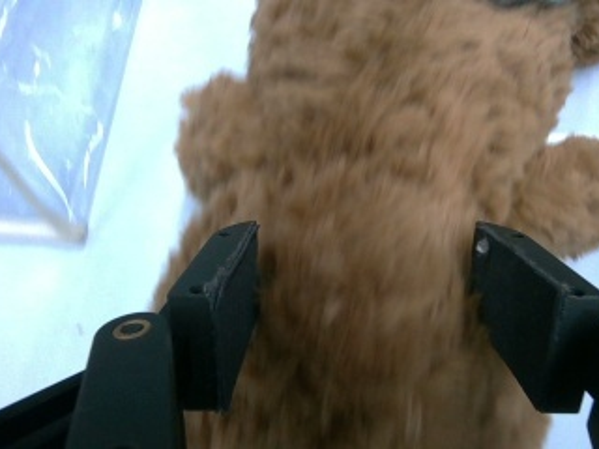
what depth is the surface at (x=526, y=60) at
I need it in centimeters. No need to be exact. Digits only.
13

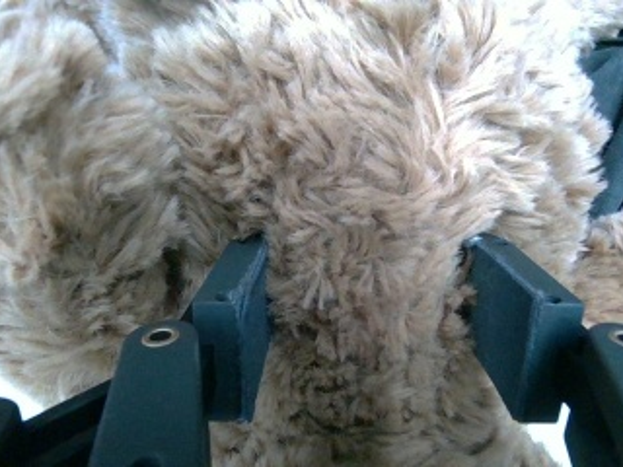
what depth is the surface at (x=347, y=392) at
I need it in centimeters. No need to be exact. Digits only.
9

